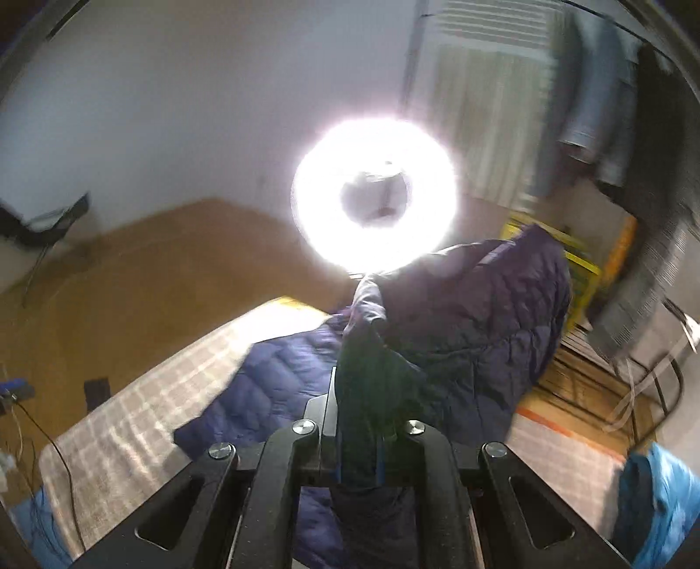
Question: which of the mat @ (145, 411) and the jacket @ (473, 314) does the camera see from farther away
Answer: The mat is deeper.

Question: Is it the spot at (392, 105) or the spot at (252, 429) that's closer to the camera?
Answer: The spot at (252, 429) is in front.

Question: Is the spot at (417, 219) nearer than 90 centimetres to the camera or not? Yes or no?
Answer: Yes

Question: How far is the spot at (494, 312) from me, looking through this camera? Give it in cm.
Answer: About 14.7 centimetres.

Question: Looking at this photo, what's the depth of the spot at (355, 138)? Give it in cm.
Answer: Approximately 42.8 centimetres.

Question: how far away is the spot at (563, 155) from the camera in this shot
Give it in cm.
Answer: Maybe 39.9 centimetres.

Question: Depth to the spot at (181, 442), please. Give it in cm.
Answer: That's 24.3 centimetres.

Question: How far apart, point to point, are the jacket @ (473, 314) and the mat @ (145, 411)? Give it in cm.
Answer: Around 42.2 centimetres.

